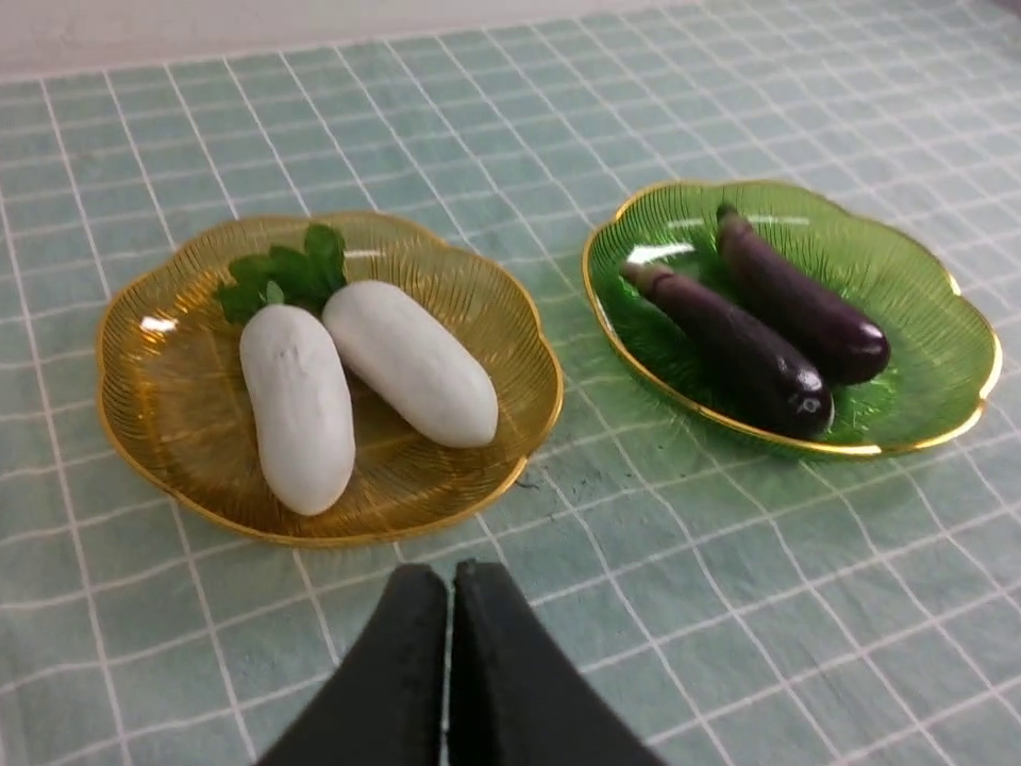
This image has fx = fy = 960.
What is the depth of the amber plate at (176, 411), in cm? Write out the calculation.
Actual size ≈ 24.0 cm
Opposite edges: (99, 392), (560, 367)
Size in pixels = √((560 - 99)² + (392 - 367)²) = 462 px
Distance from the camera = focal length · actual size / size in pixels = 960 · 24.0 / 462 = 49.9 cm
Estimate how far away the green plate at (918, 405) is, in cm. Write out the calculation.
Actual size ≈ 24.3 cm
Opposite edges: (595, 232), (983, 405)
Size in pixels = √((983 - 595)² + (405 - 232)²) = 425 px
Distance from the camera = focal length · actual size / size in pixels = 960 · 24.3 / 425 = 54.9 cm
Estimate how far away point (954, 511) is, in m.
0.522
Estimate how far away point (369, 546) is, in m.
0.465
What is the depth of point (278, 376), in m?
0.469
